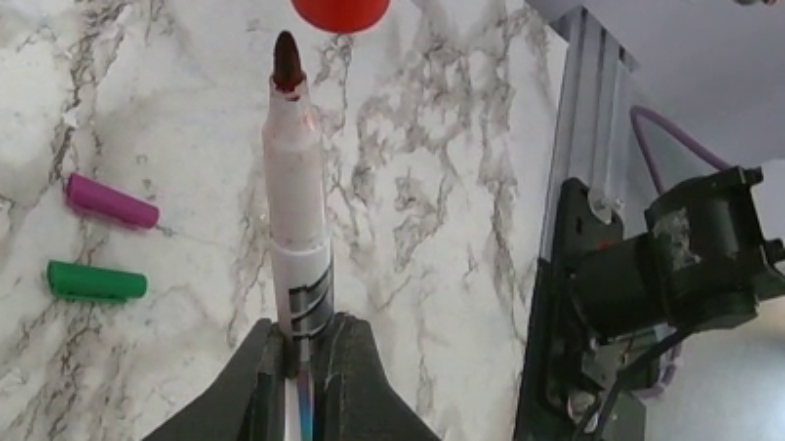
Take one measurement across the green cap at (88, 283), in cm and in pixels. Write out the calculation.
True span ≈ 4.0 cm
Edge pixels: (48, 278), (144, 292)
Span in pixels = √((144 - 48)² + (292 - 278)²) = 97 px
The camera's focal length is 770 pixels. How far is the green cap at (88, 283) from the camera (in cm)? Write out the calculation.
Depth = focal length × true span / span in pixels = 770 × 4.0 / 97 = 31.8 cm
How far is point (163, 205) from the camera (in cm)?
36.3
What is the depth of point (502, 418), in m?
0.465
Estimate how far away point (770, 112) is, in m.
0.745
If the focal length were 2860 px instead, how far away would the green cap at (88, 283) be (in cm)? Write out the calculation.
Depth = focal length × true span / span in pixels = 2860 × 4.0 / 97 = 117.9 cm
